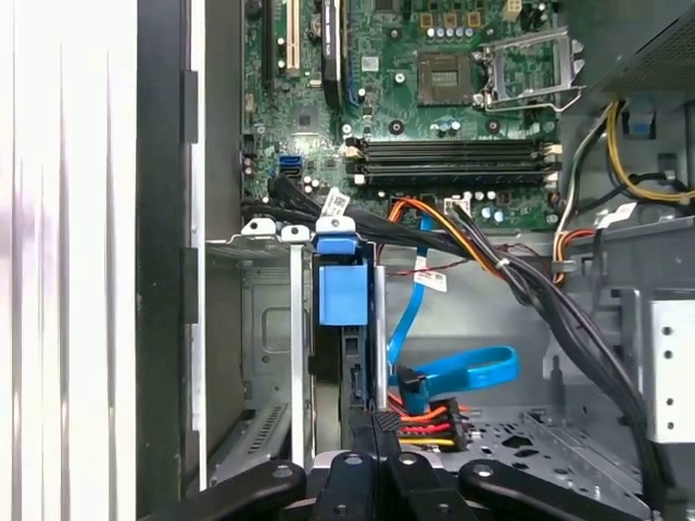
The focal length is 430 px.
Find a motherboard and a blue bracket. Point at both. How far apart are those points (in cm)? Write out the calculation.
Motherboard: pixel (365, 91), depth ≈ 33.5 cm
Blue bracket: pixel (483, 368), depth ≈ 20.1 cm
Difference across the image ≈ 19.0 cm
Depth difference = 33.5 − 20.1 = 13.4 cm
Straight-line distance = √(difference across the image² + depth difference²) = √(19.0² + 13.4²) = 23.2 cm
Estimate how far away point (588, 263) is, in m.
0.29
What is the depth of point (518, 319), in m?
0.34
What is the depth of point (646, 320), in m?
0.19
